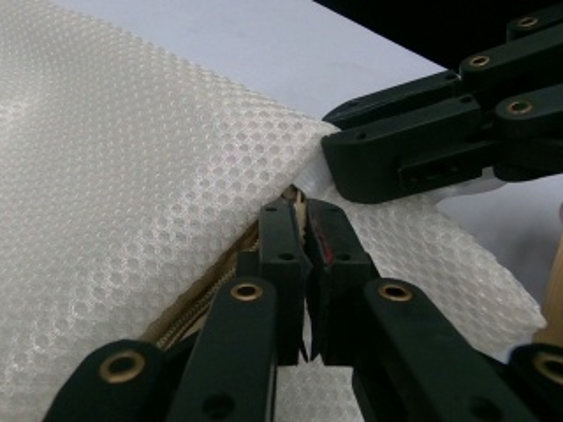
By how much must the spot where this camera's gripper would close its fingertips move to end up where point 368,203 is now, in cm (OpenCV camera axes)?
(2.5, -1.0, 1.2)

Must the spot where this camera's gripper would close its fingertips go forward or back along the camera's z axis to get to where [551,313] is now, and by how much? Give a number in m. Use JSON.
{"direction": "forward", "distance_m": 0.058}

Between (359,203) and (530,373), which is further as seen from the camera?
(359,203)

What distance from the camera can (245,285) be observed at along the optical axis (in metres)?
0.069

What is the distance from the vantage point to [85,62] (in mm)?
162

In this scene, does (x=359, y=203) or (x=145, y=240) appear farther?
(x=359, y=203)

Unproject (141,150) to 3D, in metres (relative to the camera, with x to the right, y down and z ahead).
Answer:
(-0.045, -0.019, 0.119)

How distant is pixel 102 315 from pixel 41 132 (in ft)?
0.335

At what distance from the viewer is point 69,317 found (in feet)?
0.274

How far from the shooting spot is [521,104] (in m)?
0.105

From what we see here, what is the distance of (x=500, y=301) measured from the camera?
107mm

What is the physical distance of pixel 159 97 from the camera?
130 millimetres

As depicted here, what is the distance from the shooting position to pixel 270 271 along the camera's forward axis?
0.073 m

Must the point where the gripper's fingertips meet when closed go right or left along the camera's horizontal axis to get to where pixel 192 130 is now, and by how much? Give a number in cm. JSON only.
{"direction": "left", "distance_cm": 3.0}

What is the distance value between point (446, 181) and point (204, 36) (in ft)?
0.612

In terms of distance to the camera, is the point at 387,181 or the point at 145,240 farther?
the point at 387,181

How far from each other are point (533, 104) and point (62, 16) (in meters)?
0.191

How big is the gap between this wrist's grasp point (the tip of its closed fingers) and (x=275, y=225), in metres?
0.027

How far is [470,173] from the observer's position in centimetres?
12.3

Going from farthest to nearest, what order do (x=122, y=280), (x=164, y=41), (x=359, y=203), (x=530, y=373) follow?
1. (x=164, y=41)
2. (x=359, y=203)
3. (x=122, y=280)
4. (x=530, y=373)

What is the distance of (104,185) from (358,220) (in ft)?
0.274

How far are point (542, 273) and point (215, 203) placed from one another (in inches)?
6.59

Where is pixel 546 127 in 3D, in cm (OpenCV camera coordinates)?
(6.7, -2.1, 10.1)

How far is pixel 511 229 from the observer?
198 mm

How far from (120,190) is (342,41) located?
230 mm

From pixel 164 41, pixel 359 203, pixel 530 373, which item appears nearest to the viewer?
pixel 530 373

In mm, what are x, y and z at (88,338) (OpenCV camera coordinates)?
(-44, 29, 85)
